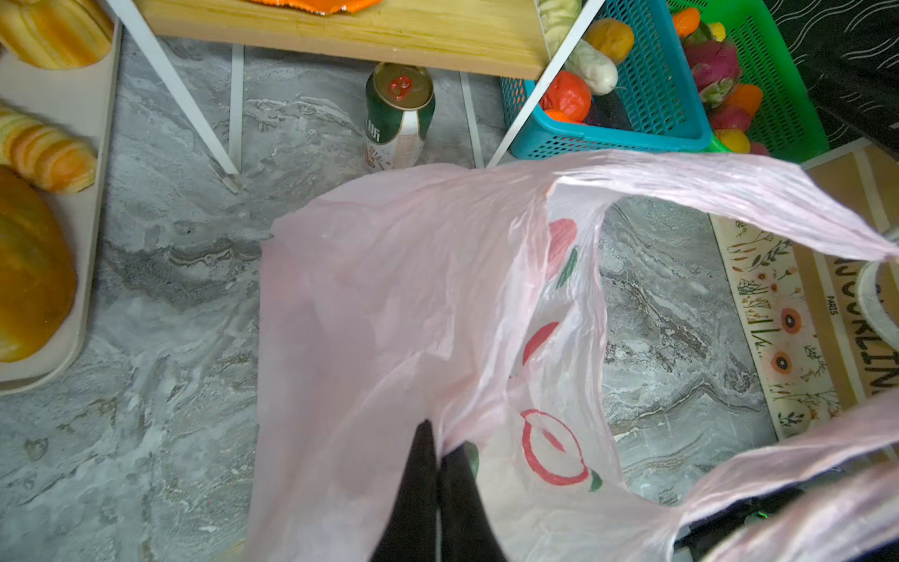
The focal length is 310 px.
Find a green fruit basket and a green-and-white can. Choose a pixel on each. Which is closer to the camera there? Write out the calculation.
Green fruit basket: pixel (788, 129), depth ≈ 51.4 cm
Green-and-white can: pixel (401, 102), depth ≈ 27.2 cm
Comparison: 27.2 < 51.4
Closer: green-and-white can
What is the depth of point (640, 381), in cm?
39.5
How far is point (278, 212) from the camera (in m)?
0.332
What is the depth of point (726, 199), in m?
0.125
